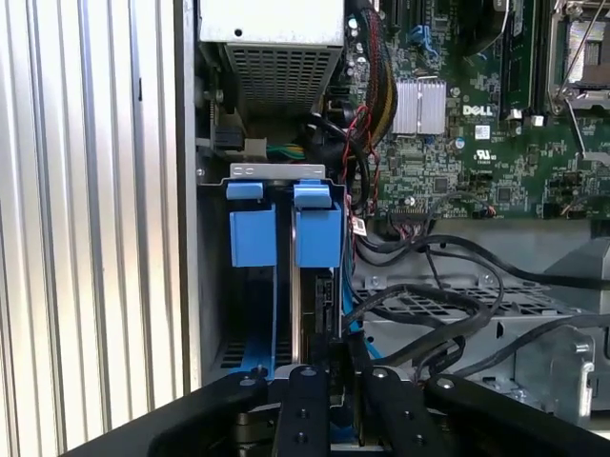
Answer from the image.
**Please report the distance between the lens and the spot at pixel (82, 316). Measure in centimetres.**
31.7 cm

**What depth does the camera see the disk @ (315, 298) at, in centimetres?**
18.4 cm

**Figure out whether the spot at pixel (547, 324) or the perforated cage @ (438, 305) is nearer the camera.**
the spot at pixel (547, 324)

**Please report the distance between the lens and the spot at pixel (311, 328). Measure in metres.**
0.185 m

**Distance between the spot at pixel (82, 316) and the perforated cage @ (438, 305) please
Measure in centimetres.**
29.1 cm

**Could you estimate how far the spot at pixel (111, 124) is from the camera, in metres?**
0.311 m

